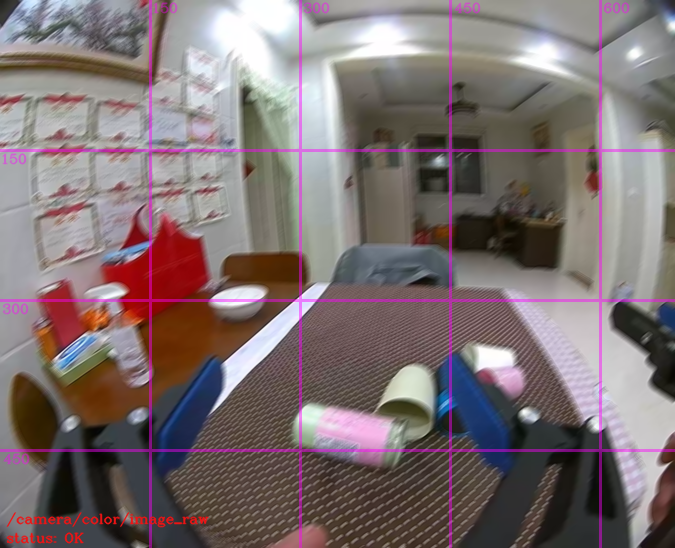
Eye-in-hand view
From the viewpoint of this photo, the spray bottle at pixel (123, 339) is 41.3 cm away.
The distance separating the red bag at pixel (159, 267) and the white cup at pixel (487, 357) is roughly 95.4 cm.
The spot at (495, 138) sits 400.1 cm from the camera.
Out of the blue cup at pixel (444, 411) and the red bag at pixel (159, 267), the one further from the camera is the red bag.
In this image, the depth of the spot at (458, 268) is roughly 346.8 cm.
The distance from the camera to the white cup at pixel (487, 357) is 38.9 cm.
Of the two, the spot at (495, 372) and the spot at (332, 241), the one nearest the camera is the spot at (495, 372).
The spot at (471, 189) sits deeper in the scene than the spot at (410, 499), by 423.8 cm.
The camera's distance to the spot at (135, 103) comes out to 75.3 cm.
